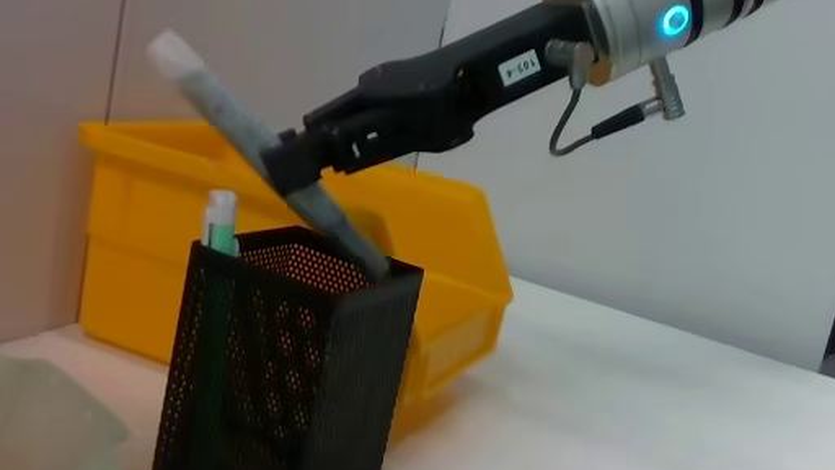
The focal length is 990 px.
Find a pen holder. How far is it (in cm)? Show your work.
Location: (287, 359)
Edge pixels: (172, 366), (391, 411)
Size in pixels = sqrt((391 - 172)^2 + (411 - 366)^2) = 224 px
True size ≈ 9.5 cm
Distance = focal length * true size / size in pixels = 990 * 9.5 / 224 = 42.0 cm
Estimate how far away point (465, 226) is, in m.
0.607
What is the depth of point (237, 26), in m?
0.644
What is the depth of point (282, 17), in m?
0.687
